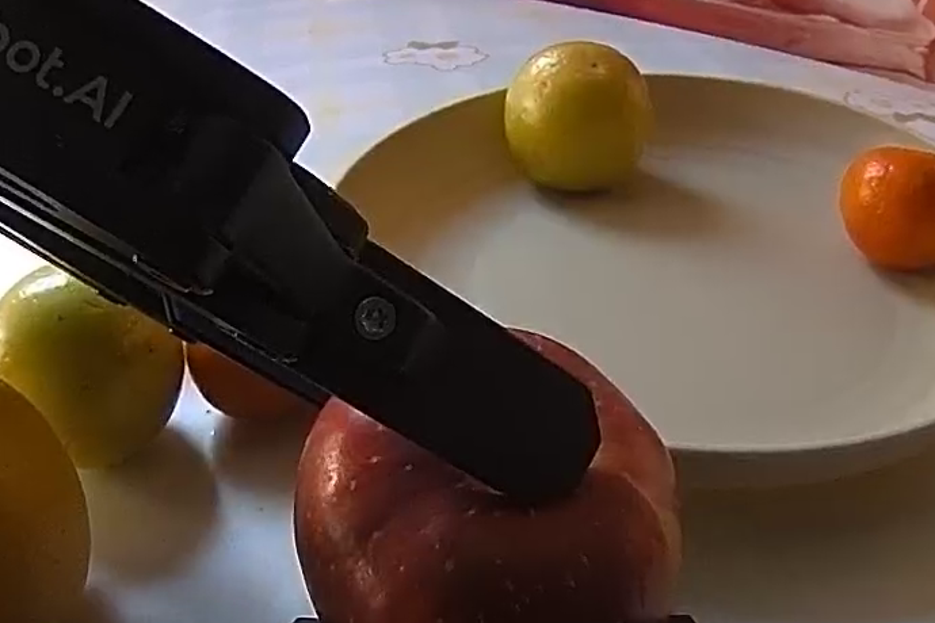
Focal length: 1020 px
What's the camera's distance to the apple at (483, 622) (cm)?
11.4

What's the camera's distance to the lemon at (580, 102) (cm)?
29.0

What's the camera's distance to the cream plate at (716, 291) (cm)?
27.1

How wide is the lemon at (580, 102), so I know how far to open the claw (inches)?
1.8

